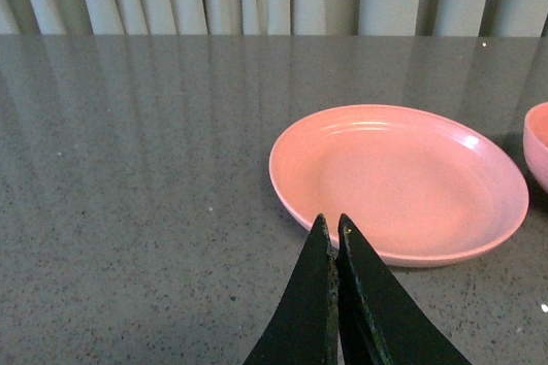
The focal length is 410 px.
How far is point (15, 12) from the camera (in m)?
0.697
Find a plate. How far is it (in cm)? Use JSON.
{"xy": [429, 190], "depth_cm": 33.0}
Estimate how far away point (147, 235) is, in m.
0.294
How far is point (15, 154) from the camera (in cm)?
38.4
